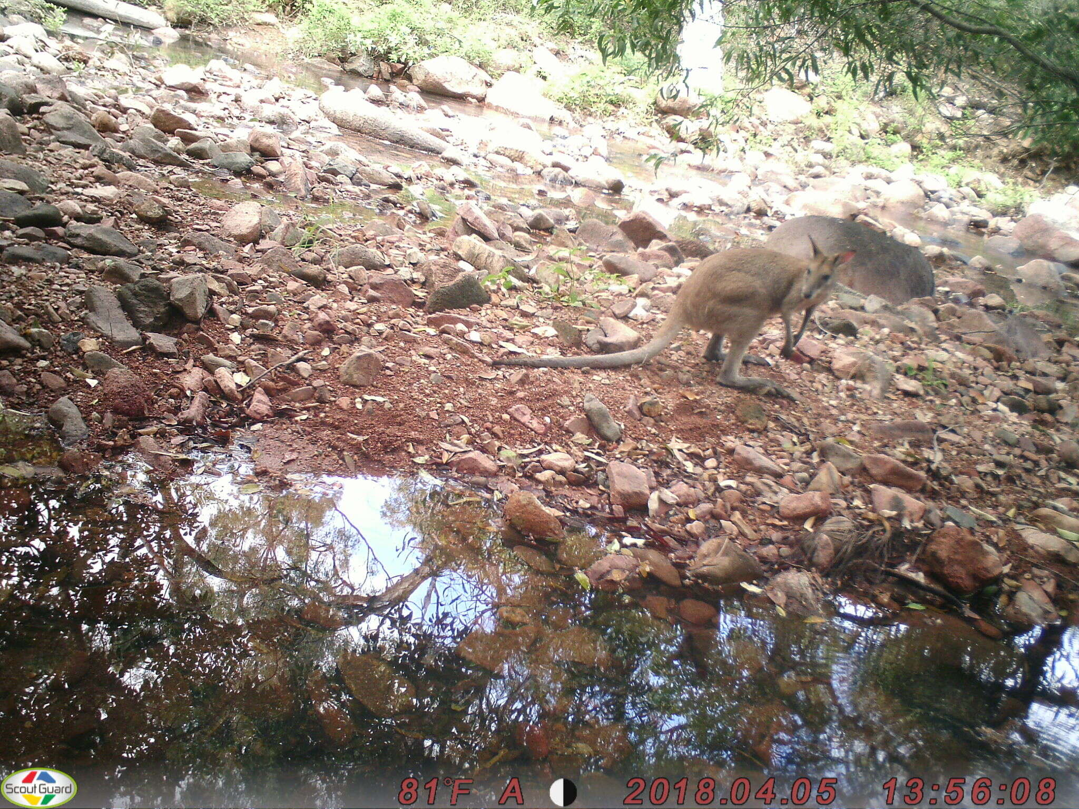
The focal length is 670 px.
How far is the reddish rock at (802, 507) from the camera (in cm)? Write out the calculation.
Endpoints: (778, 511), (831, 503)
Physical span ≈ 23.0 cm
Apparent span = √((831 − 778)² + (511 − 503)²) = 54 px
Depth = focal length × physical span / apparent span = 670 × 23.0 / 54 = 285.4 cm
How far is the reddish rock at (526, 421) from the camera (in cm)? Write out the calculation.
Endpoints: (512, 405), (541, 434)
Physical span ≈ 19.6 cm
Apparent span = √((541 − 512)² + (434 − 405)²) = 41 px
Depth = focal length × physical span / apparent span = 670 × 19.6 / 41 = 320.3 cm
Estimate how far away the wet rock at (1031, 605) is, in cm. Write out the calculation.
Endpoints: (1003, 612), (1058, 612)
Physical span ≈ 20.6 cm
Apparent span = 1058 − 1003 = 55 px
Depth = focal length × physical span / apparent span = 670 × 20.6 / 55 = 250.9 cm
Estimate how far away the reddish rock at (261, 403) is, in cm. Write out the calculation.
Endpoints: (259, 386), (259, 420)
Physical span ≈ 14.7 cm
Apparent span = 420 − 386 = 34 px
Depth = focal length × physical span / apparent span = 670 × 14.7 / 34 = 289.7 cm
